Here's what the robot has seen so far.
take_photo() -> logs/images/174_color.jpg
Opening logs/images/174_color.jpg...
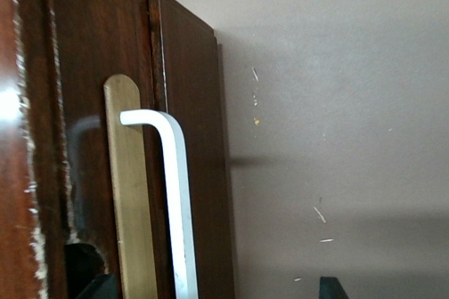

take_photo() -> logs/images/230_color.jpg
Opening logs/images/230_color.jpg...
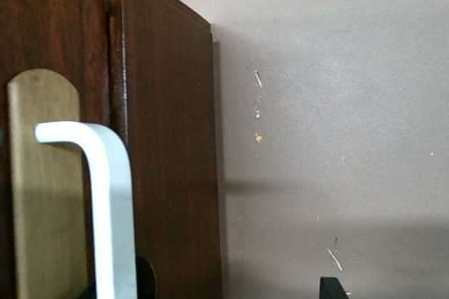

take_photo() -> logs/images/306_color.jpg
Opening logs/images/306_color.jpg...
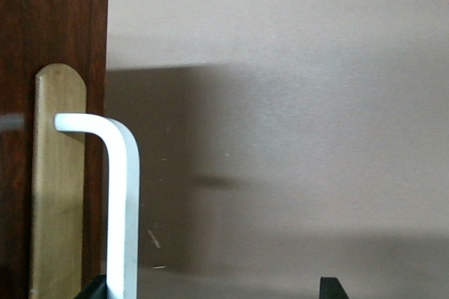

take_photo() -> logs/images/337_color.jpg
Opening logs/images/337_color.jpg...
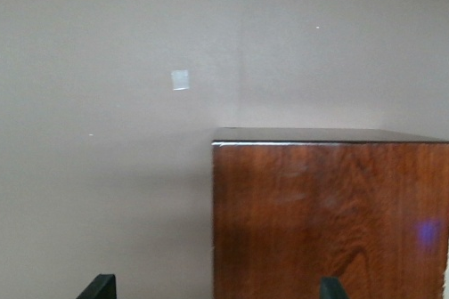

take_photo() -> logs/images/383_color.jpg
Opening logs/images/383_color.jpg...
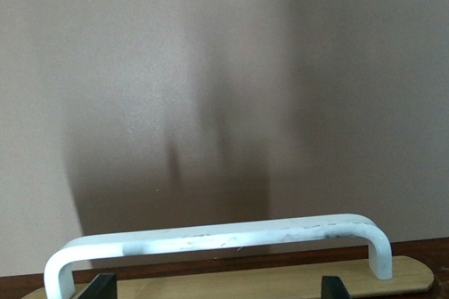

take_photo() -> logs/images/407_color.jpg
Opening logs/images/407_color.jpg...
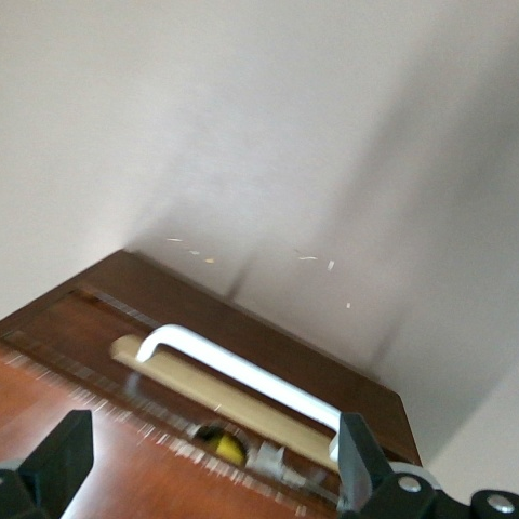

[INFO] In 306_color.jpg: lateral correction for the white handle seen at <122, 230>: Left.
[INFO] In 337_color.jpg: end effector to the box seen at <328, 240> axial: 8 inches.
